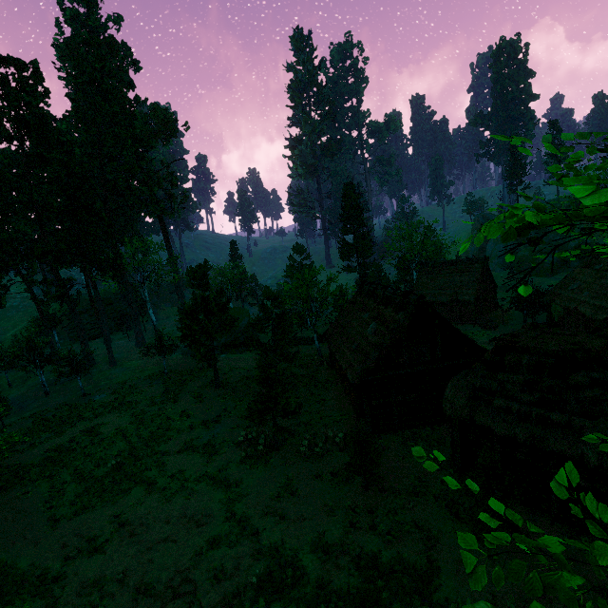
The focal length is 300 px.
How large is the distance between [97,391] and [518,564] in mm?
37600

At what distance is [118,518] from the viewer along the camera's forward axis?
1491 cm

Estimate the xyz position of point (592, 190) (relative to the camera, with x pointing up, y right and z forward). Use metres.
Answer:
(1.08, 2.75, 2.89)

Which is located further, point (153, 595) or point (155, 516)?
point (155, 516)

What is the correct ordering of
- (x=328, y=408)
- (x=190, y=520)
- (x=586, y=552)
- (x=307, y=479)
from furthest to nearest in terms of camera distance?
(x=328, y=408), (x=307, y=479), (x=190, y=520), (x=586, y=552)

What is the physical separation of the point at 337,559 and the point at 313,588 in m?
1.38

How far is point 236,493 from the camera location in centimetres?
1559

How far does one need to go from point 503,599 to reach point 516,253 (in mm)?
67124

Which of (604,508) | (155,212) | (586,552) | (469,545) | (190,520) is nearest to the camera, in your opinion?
(469,545)

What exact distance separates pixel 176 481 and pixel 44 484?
7.52m

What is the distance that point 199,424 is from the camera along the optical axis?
2281 cm

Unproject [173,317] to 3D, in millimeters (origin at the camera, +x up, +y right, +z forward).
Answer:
(-2991, -28359, 66000)

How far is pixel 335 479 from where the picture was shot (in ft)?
51.6

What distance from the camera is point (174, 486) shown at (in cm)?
1656

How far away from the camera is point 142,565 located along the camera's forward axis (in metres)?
12.3

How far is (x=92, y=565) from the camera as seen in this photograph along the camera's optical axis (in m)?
12.6

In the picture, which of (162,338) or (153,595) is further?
(162,338)

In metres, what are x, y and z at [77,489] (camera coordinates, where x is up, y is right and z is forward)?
(-10.60, -12.93, 17.34)

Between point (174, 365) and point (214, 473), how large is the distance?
23.1m

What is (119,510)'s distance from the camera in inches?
606

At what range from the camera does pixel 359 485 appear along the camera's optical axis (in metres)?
15.0

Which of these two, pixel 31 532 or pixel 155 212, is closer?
pixel 31 532

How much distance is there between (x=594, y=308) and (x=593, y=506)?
2948cm
